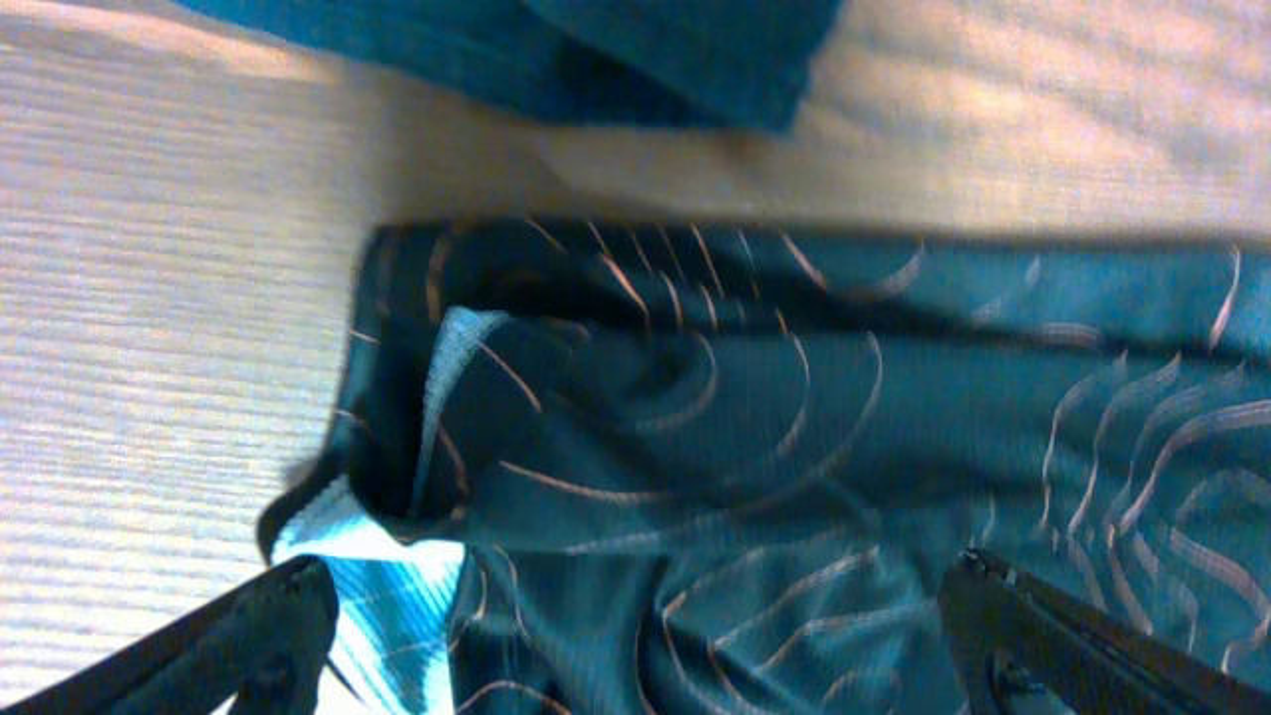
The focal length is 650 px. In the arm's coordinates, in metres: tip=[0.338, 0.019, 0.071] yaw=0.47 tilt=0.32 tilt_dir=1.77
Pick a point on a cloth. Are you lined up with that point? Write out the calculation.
Cloth: at (690, 428)
Where the gripper would land: (613, 456)
Error right in the image ≈ 0.020 m
Error up in the image ≈ 0.007 m
Image right, in the arm's axes = (cos(yaw), sin(yaw)) = (cos(0.47), sin(0.47)) = (0.892, 0.453)
Image up, in the arm's axes = (-sin(yaw), cos(yaw)) = (-0.453, 0.892)
Move = error right × image right + error up × image up = 0.020 × (0.892, 0.453) + 0.007 × (-0.453, 0.892) = (0.015, 0.015) m
Target = tip + move = (0.338, 0.019) + (0.015, 0.015) = (0.353, 0.034) m
Distance to move = √(0.015² + 0.015²) = 0.021 m
Lined up (within 0.02 m)? 0.021 ≥ 0.02, so no
